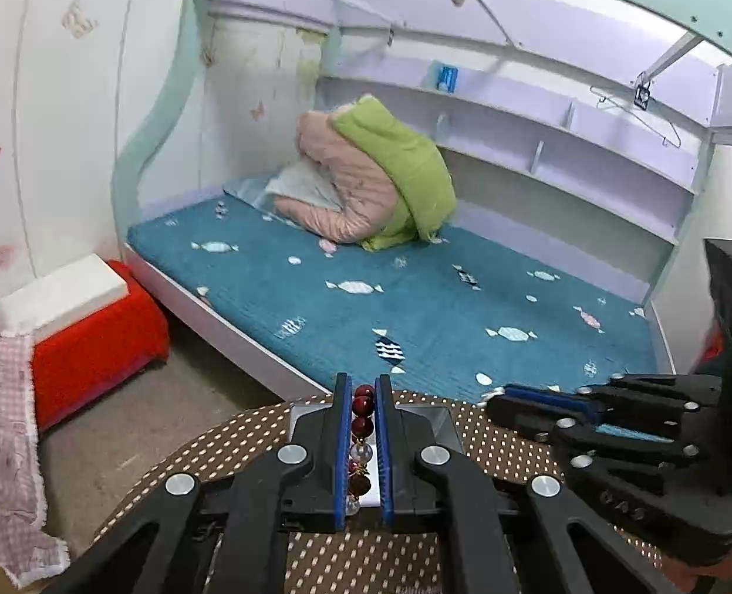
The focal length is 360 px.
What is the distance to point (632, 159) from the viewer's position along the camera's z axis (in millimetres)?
1061

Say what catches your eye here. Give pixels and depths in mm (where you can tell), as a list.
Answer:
- dark red bead bracelet [362, 424]
- brown dotted round table [221, 445]: 306 mm

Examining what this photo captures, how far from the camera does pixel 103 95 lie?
2.721 ft

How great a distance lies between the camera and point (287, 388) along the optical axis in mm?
866

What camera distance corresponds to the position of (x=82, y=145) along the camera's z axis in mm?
854

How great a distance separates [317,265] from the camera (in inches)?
46.34

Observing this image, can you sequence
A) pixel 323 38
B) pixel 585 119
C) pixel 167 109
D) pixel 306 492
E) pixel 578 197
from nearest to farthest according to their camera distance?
pixel 306 492 → pixel 167 109 → pixel 585 119 → pixel 578 197 → pixel 323 38

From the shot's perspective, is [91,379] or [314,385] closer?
[314,385]

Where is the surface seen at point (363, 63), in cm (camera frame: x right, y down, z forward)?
(-0.9, -119.9, 157.2)

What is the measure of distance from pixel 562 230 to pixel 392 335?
1.03m

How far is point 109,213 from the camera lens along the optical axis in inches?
42.12

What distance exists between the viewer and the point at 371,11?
3.855ft

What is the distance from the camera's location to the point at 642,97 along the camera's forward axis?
844 mm

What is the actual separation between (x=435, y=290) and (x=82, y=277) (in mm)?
1209

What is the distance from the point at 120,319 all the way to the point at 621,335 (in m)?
1.75

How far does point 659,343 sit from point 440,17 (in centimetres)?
168.2

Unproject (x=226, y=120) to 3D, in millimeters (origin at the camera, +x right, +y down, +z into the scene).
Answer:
(-605, -769, 1352)

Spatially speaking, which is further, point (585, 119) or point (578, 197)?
point (578, 197)
